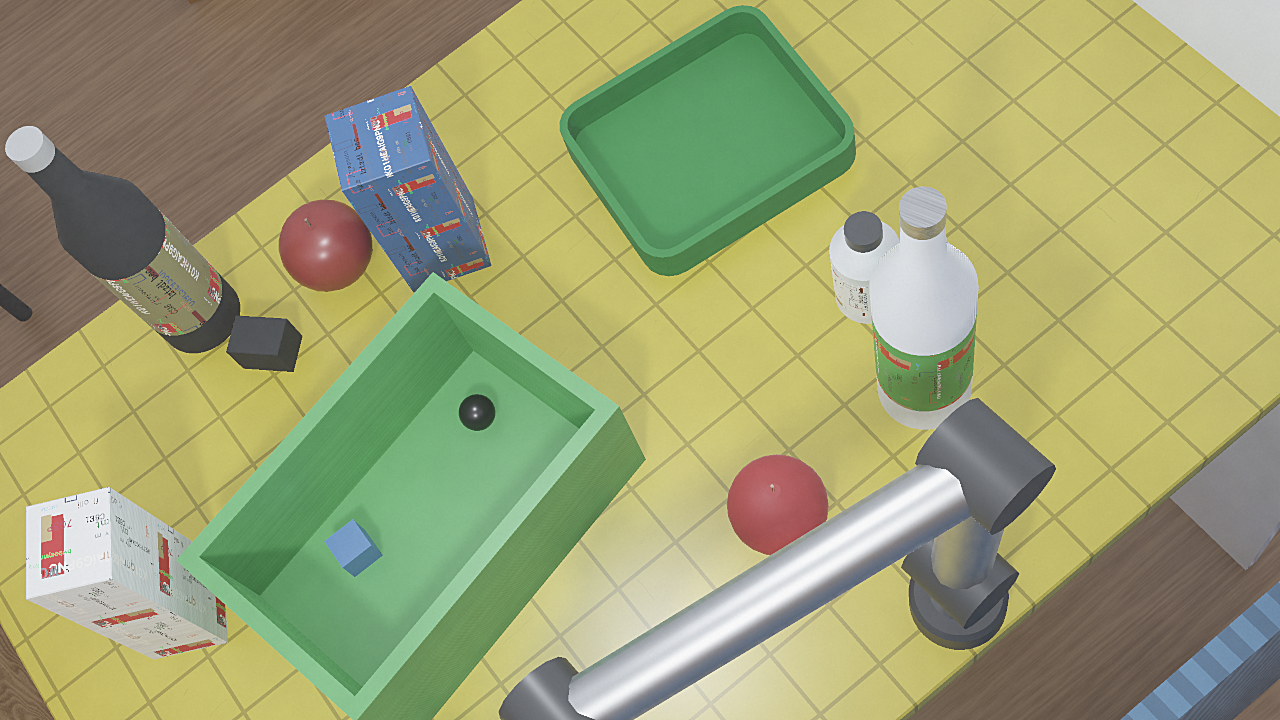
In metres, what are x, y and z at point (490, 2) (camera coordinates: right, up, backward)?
(-0.260, 0.621, -2.628)

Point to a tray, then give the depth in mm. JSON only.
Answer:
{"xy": [708, 139], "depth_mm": 1366}

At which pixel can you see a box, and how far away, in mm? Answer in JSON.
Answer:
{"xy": [119, 574], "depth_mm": 1091}

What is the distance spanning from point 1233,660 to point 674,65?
0.753 meters

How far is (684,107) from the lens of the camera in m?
1.384

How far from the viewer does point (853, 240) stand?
1174 mm

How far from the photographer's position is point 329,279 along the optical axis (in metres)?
1.325

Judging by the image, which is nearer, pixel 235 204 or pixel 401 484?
pixel 401 484

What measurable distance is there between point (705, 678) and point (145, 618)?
1.425ft

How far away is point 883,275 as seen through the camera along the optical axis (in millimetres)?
1054

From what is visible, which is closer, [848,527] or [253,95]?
[848,527]

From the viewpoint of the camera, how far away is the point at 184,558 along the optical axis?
116.1cm

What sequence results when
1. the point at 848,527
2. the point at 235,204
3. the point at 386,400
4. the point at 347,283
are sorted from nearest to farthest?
the point at 848,527 → the point at 386,400 → the point at 347,283 → the point at 235,204

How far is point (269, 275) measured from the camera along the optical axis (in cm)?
139.4

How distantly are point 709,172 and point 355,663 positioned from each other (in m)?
0.522

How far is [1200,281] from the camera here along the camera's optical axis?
4.050ft

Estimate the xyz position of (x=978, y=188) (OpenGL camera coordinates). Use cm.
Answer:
(29.1, 14.8, -130.3)

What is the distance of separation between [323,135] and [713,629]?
1.839 meters

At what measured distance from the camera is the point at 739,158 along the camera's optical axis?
53.26 inches
